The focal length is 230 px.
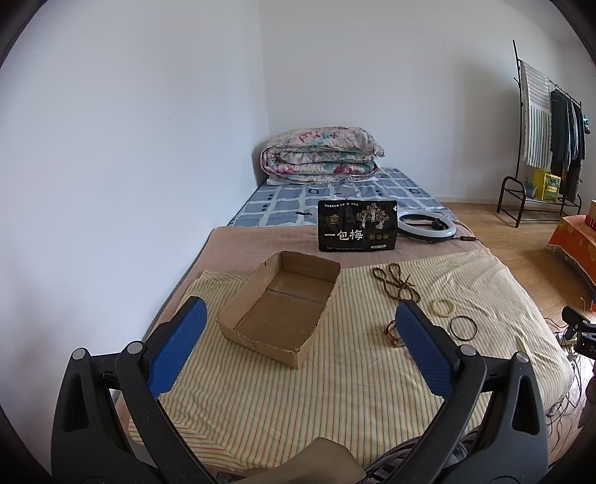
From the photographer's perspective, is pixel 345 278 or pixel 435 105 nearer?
pixel 345 278

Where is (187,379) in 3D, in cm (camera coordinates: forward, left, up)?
(32.2, 20.2, -26.3)

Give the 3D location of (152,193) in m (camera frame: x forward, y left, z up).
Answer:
(0.481, 0.361, 0.102)

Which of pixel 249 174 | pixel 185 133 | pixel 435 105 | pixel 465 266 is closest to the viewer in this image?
pixel 465 266

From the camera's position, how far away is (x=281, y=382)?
328 mm

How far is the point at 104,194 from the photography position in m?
0.33

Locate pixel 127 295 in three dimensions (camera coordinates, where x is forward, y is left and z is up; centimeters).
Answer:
(38.2, 37.0, -13.1)

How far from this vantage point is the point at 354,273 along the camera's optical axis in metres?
0.57

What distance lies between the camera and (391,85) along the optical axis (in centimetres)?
141.8

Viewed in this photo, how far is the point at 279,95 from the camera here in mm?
1533

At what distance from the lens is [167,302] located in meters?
0.51

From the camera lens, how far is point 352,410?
0.27 metres

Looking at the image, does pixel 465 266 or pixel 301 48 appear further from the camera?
pixel 301 48

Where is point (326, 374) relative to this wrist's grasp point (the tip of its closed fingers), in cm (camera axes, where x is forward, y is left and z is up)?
(20.4, -4.6, -20.1)

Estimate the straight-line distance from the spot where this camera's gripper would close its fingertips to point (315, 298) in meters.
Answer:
0.38

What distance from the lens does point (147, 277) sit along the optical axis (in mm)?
455

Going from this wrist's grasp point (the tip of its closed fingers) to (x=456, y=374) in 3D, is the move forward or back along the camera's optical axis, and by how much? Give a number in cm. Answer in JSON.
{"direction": "back", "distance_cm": 7.4}

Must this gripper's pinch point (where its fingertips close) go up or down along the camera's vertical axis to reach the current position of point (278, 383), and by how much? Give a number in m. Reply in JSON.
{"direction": "down", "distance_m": 0.213}

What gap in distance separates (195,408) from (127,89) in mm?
646

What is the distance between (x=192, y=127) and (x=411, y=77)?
67.32 inches

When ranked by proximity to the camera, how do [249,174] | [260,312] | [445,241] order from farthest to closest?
[249,174], [445,241], [260,312]

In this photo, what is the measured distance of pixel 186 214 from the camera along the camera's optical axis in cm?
63.6

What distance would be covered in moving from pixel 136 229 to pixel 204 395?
0.38 metres

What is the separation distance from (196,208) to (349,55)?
5.283 feet

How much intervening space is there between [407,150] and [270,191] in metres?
1.20

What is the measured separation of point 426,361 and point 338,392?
0.30 meters

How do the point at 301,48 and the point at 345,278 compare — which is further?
the point at 301,48
